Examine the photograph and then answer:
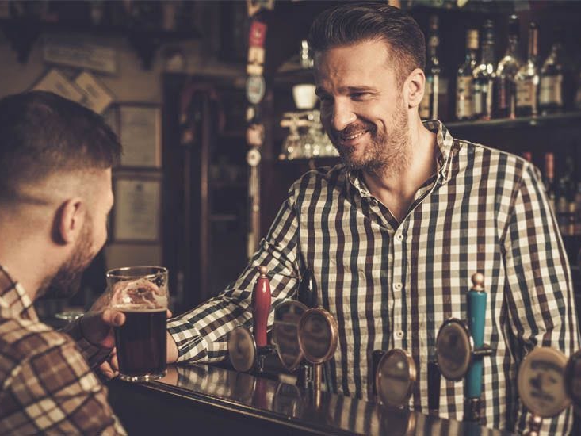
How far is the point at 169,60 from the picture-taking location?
6.03 meters

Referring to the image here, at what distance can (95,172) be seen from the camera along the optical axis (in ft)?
4.01

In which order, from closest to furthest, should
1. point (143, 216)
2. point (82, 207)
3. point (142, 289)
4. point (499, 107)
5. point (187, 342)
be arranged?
point (82, 207), point (142, 289), point (187, 342), point (499, 107), point (143, 216)

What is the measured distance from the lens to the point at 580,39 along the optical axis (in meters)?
3.04

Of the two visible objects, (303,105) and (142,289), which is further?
(303,105)

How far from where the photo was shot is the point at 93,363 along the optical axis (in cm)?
157

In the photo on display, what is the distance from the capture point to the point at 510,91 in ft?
10.1

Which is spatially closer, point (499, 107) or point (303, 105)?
point (499, 107)

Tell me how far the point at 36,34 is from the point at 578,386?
512 centimetres

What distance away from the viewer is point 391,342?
1808mm

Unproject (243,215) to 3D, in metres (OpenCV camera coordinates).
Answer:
(-0.36, -0.02, 6.36)

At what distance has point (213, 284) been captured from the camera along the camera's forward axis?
6256 mm

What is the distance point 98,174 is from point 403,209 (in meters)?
0.84

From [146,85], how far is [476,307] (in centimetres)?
511

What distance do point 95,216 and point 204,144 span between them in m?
4.84

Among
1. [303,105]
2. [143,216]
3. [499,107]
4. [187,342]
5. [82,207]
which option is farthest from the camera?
[143,216]

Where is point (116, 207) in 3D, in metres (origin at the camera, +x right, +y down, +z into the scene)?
(-1.25, -0.08, 5.97)

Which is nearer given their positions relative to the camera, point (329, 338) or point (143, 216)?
point (329, 338)

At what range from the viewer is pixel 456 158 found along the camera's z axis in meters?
1.82

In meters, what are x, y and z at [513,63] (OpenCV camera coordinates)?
(0.85, -0.59, 3.10)

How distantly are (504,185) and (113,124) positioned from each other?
458cm

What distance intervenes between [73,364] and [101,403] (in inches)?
2.6

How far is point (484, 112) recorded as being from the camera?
10.3 ft
